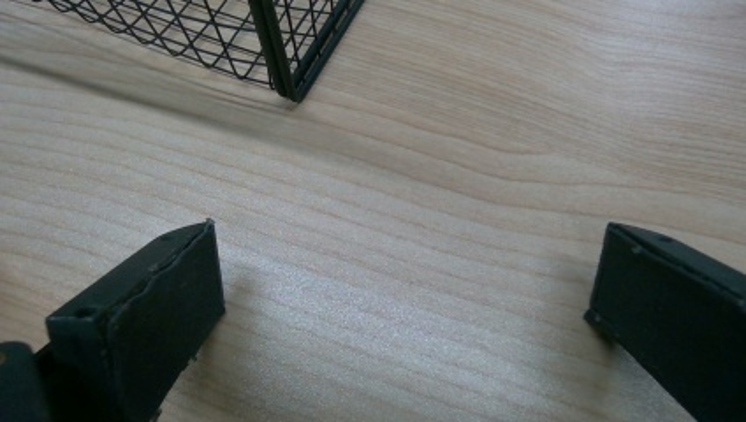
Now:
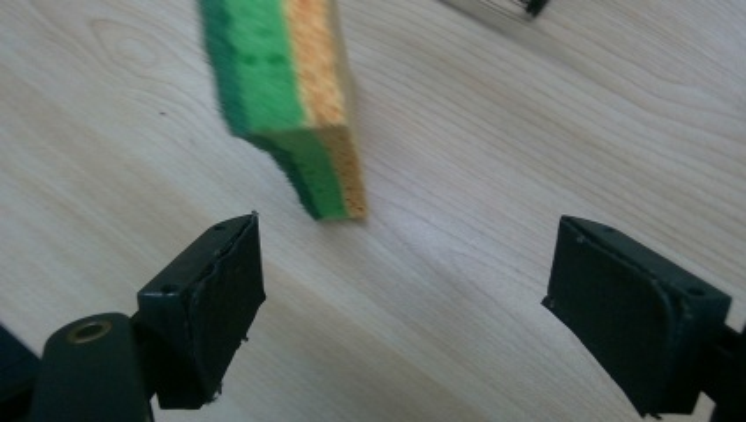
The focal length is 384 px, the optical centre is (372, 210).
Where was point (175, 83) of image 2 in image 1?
out of view
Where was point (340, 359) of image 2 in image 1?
out of view
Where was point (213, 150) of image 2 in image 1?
out of view
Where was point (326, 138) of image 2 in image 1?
moved
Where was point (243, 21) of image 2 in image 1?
moved
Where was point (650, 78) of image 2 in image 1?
[486, 153]
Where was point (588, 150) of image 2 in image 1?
[416, 295]
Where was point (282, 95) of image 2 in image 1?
moved
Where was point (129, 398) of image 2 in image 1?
on the gripper
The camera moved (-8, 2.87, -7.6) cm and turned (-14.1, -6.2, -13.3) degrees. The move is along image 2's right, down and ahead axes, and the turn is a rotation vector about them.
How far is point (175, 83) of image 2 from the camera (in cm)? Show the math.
Match in image 1: out of view, so can't triangulate
Depth ≈ 18.9 cm
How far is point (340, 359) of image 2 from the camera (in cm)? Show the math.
Match in image 1: out of view, so can't triangulate
Depth ≈ 15.7 cm
